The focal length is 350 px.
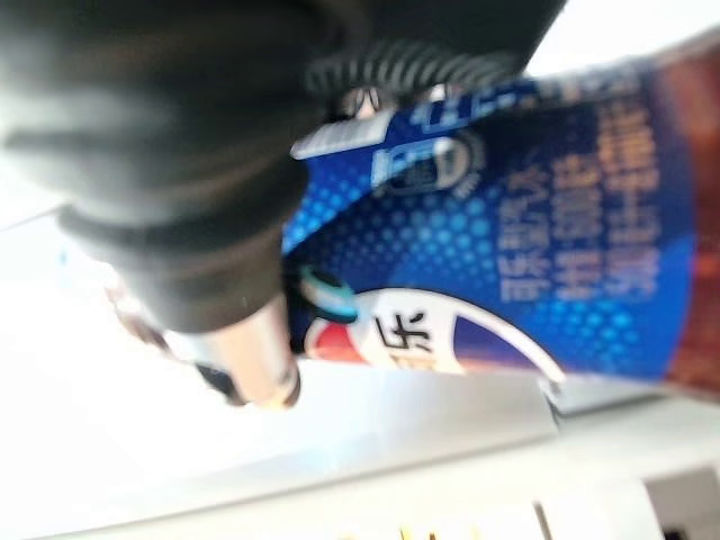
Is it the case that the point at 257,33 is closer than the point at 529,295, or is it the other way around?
the point at 257,33

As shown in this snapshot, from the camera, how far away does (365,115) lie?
9.3 centimetres

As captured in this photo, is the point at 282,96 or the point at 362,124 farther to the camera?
the point at 362,124

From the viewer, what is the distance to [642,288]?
0.189 ft

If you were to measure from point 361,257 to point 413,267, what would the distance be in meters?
0.011

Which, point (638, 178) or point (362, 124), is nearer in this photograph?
point (638, 178)

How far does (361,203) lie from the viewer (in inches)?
3.14

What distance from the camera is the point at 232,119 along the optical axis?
0.161 ft

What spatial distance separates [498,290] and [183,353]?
67mm

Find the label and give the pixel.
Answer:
[506, 258]

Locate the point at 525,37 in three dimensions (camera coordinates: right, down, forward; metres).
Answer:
(0.031, -0.043, 0.061)

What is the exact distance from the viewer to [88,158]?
53mm

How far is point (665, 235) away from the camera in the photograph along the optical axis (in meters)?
0.060

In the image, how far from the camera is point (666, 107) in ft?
0.184

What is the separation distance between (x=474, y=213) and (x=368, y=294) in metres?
0.027

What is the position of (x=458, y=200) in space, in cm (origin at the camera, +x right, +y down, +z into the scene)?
(2.5, -1.8, 7.6)

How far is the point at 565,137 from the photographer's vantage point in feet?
0.220

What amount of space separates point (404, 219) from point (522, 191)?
0.024 metres
